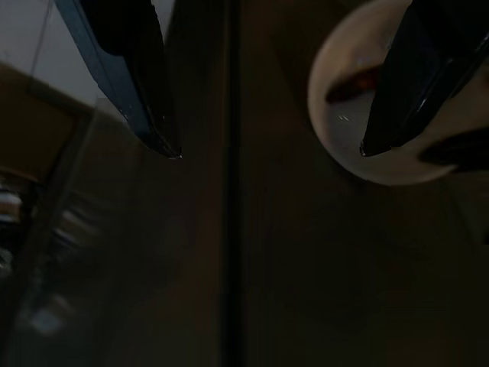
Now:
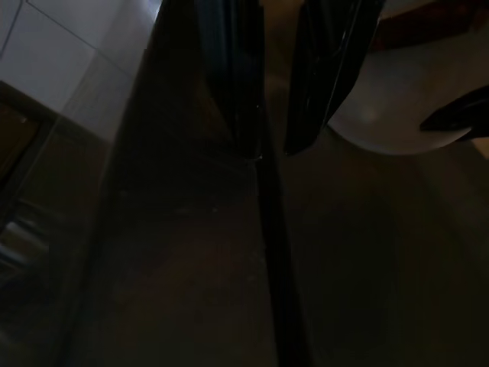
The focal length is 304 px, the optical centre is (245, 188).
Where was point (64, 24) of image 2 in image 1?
hidden
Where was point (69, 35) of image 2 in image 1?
hidden
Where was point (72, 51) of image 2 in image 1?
hidden
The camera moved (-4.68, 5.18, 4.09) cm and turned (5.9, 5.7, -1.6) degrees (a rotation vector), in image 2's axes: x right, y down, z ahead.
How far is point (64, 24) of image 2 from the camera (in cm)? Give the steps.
Same point in image 1: hidden, so can't triangulate
Depth by eye ≈ 70.9 cm
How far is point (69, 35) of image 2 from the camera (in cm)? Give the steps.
Same point in image 1: hidden, so can't triangulate
Depth by eye ≈ 72.6 cm
